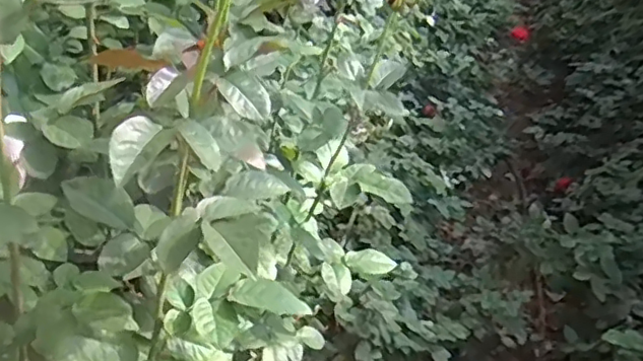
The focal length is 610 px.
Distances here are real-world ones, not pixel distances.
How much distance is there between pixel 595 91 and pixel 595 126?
0.432ft

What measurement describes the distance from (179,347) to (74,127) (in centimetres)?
22.6

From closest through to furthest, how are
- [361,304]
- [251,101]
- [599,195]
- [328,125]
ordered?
[251,101] → [328,125] → [361,304] → [599,195]

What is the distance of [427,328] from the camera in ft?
4.558

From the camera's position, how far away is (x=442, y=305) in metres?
1.694

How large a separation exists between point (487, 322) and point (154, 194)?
1.392 m

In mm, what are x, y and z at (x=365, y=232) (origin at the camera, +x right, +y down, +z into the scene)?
(114, 144, 1725)

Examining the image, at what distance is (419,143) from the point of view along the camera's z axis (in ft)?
7.360

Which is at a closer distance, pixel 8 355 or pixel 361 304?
pixel 8 355

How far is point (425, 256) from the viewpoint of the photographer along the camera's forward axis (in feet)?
5.831

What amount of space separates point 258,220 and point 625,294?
1.329 metres

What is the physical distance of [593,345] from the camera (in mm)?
1590

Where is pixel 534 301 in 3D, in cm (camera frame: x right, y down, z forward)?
(68.8, 39.8, 214.7)

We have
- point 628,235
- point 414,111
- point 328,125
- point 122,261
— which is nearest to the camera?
point 122,261

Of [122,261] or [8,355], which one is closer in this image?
[122,261]

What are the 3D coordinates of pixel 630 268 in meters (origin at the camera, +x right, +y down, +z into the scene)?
(0.771, 0.222, 1.694)

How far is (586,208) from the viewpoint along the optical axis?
2.104 metres

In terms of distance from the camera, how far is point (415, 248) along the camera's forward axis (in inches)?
68.71

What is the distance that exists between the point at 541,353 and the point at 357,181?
1488mm

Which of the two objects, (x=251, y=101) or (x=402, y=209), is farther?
(x=402, y=209)

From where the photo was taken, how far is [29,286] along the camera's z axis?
530 millimetres

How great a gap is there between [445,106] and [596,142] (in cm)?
53.0

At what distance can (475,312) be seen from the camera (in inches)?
66.20
